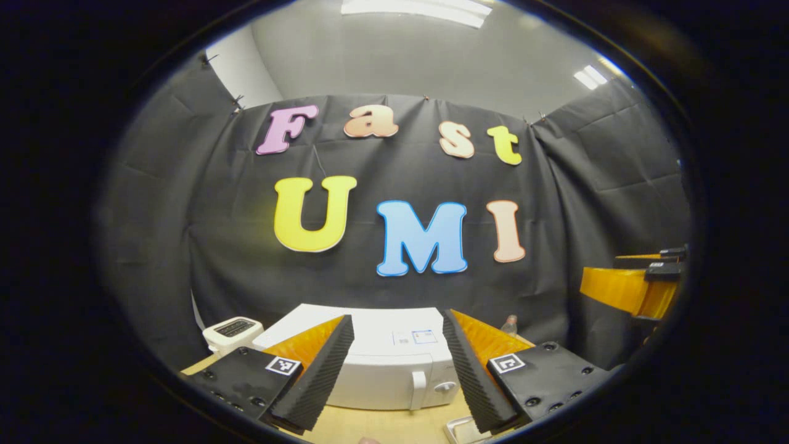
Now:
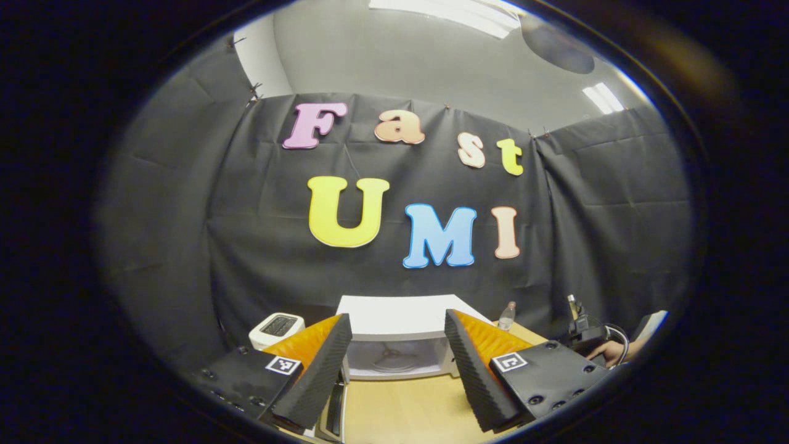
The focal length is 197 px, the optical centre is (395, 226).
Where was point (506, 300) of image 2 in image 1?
[507, 312]
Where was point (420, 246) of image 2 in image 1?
[397, 249]
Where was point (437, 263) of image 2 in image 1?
[420, 269]
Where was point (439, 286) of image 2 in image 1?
[424, 297]
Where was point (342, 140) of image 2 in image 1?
[312, 141]
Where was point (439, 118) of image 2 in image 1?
[416, 109]
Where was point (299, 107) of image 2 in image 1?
[274, 114]
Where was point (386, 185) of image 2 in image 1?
[353, 182]
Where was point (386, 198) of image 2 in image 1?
[355, 196]
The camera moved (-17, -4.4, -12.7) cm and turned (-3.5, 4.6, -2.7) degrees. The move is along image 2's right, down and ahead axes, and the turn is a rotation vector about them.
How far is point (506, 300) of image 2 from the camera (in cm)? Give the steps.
Same point in image 1: (507, 312)
Lens distortion: too large to triangulate
Depth ≈ 88.3 cm
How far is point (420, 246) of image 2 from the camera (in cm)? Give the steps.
Same point in image 1: (397, 249)
Lens distortion: small
Without the rotation = (397, 249) rotated by (3.5, -4.6, 2.7) degrees = (380, 237)
Parallax in x = 380 - 420 = -40 px
Pixels from centre = 380 - 395 = -15 px
Depth = (focal length · move right - pixels from centre · move ahead) / parallax = (197 · (-17) - (-15) · (-12.7)) / (-40) = (-3349 - 190.5) / (-40) = -3539.5 / (-40) = 88.5 cm
